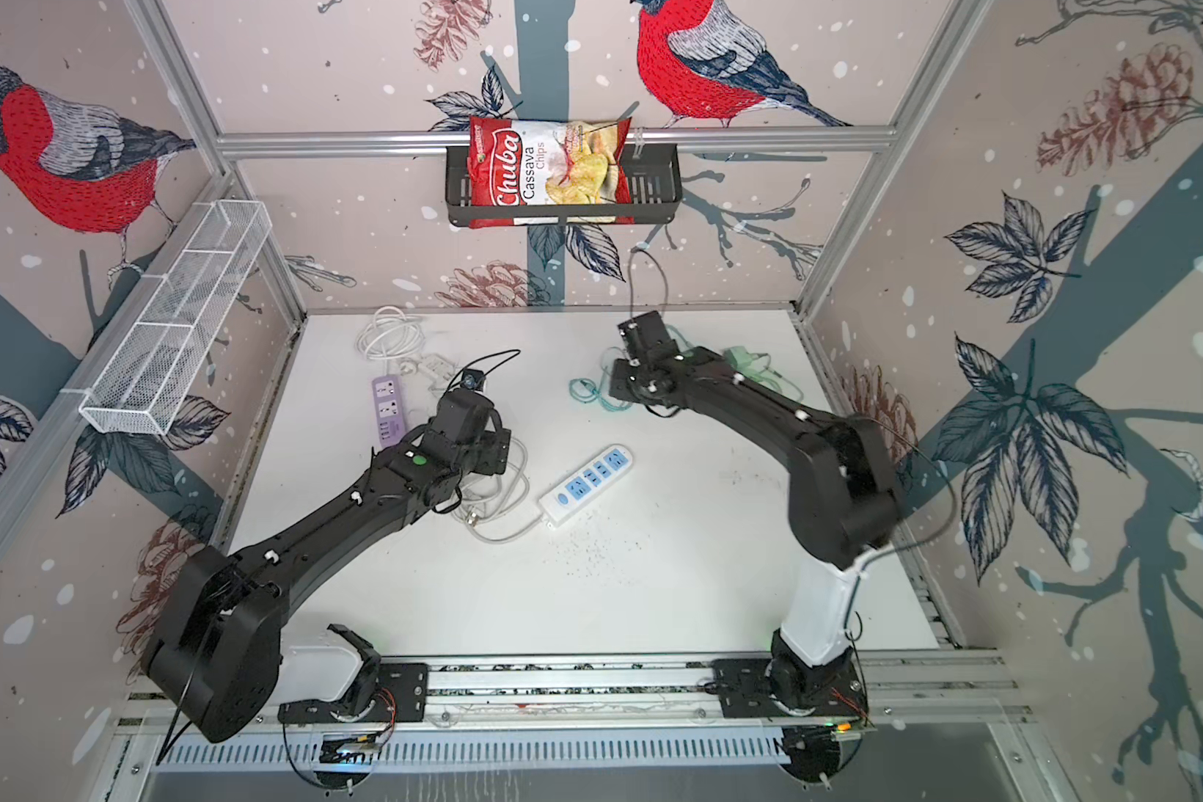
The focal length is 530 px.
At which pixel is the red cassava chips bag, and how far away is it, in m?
(511, 161), 0.909 m
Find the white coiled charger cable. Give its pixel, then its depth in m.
(399, 335), 1.195 m
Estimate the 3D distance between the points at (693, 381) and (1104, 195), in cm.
51.2
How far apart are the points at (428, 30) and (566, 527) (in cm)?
84.9
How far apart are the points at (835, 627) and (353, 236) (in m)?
1.049
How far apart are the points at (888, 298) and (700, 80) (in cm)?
53.3
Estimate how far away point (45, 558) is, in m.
0.632
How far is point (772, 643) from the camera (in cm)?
68.4
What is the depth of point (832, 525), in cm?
50.4
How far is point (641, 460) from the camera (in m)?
0.982
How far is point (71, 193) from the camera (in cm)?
68.6
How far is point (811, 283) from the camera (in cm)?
124.1
